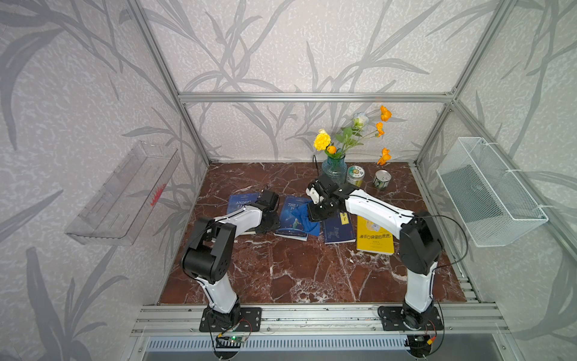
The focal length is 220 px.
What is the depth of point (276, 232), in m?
0.952
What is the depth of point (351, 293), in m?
0.811
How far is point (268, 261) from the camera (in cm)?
88.5
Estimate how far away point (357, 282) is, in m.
0.832
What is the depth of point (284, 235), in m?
0.939
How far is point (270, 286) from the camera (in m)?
0.825
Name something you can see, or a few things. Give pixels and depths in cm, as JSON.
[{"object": "Animal Farm book", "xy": [235, 202], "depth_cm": 105.5}, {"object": "yellow orange flower bouquet", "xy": [386, 156], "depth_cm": 91.8}, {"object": "open silver tin can", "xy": [382, 178], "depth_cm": 108.8}]
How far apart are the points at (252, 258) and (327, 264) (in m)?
0.303
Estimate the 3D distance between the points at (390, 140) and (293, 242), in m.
0.735
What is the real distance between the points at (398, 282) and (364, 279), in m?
0.126
